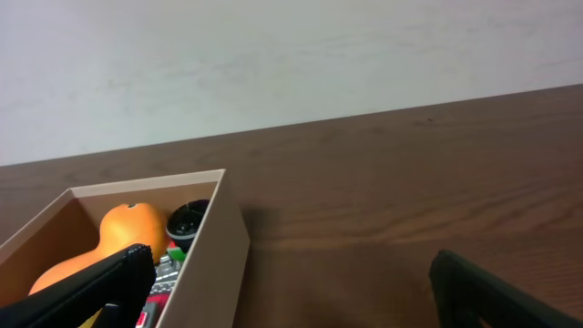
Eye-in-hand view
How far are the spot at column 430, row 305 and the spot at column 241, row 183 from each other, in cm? Roughly 29.7 cm in a straight line.
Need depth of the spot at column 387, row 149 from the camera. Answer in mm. About 463 mm.
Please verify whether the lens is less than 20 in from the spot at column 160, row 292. Yes
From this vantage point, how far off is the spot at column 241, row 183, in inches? That's 17.9 in.
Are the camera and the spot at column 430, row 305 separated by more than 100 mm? Yes
